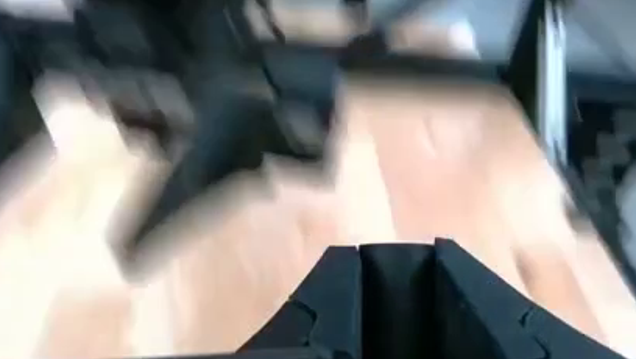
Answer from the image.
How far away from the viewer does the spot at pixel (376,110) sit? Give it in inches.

20.7

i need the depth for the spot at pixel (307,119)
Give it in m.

0.209

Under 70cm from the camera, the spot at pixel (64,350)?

yes

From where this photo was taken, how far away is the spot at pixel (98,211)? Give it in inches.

15.0

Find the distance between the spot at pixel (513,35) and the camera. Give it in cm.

55.3

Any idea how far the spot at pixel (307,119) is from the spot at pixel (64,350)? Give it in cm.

20.9

